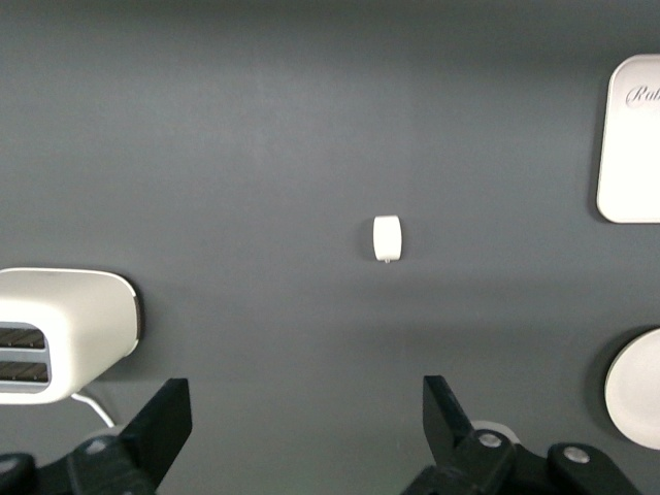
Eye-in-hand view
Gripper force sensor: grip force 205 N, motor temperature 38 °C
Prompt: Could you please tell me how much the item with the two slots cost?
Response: Sorry, I can't tell its price.

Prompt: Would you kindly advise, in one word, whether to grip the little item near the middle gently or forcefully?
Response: Gently

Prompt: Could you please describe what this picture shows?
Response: A robot gripper with black fingers is over a grey surface holding a white toaster, a small white object, a rounded rectangular white item with some lettering, and a round white item.

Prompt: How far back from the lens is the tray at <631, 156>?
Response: 55.3 cm

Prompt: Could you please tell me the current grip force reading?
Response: It is 205 N.

